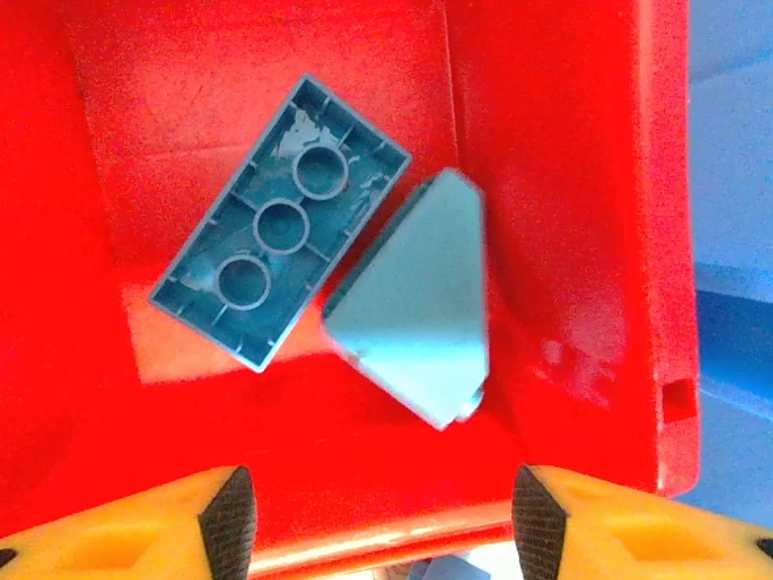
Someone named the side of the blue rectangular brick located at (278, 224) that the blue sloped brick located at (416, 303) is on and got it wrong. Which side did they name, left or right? Left.
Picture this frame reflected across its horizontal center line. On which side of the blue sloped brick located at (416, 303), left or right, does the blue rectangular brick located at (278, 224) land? Left.
